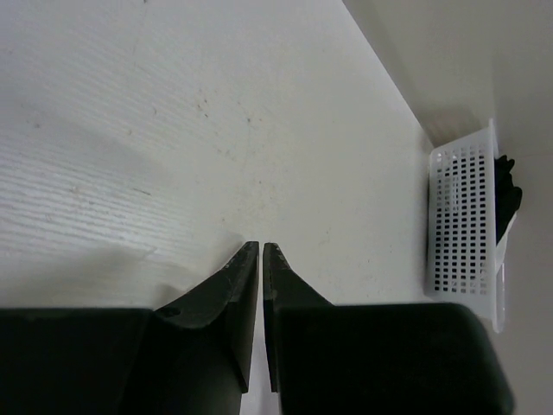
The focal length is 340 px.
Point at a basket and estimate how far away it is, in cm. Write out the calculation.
Location: (461, 274)
Opposite edges: (429, 226), (494, 226)
Apparent size = 494 - 429 = 65 px
True size ≈ 10.1 cm
Distance = focal length × true size / apparent size = 340 × 10.1 / 65 = 52.8 cm
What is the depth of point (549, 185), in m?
0.681
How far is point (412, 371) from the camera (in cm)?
3.0
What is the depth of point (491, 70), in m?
0.473
